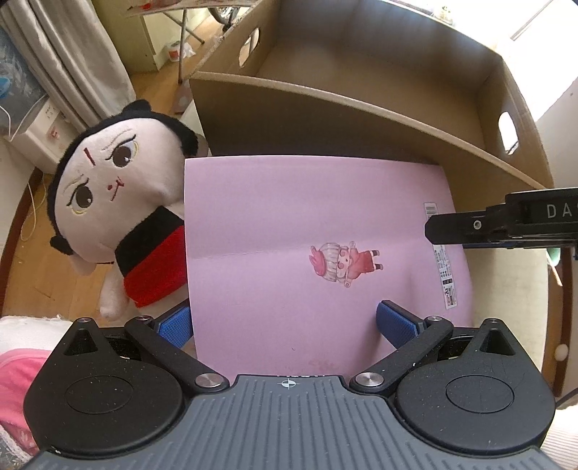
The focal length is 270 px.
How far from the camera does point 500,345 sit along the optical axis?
0.068 m

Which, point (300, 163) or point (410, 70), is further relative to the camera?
point (410, 70)

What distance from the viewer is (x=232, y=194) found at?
130 mm

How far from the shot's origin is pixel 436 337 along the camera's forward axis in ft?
0.250

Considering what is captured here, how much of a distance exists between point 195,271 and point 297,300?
1.96 inches

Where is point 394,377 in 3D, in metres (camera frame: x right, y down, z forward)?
(0.028, 0.036, 0.060)

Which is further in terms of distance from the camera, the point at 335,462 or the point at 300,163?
the point at 300,163

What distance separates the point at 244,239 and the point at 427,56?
1.284ft

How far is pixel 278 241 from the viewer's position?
0.431ft

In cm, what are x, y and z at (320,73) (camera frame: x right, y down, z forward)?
(4.3, -22.2, 31.3)

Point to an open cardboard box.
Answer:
[361,104]

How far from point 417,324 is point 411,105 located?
1.083ft

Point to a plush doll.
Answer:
[119,203]

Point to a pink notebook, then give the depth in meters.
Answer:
[307, 231], 0.135 meters

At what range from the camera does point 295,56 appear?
1.042 feet

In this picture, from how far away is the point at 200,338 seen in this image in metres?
0.112

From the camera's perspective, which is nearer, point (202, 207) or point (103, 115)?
point (202, 207)

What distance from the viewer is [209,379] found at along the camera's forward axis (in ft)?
0.202

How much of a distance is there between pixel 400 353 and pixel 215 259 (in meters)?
0.089

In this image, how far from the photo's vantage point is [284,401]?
0.054m
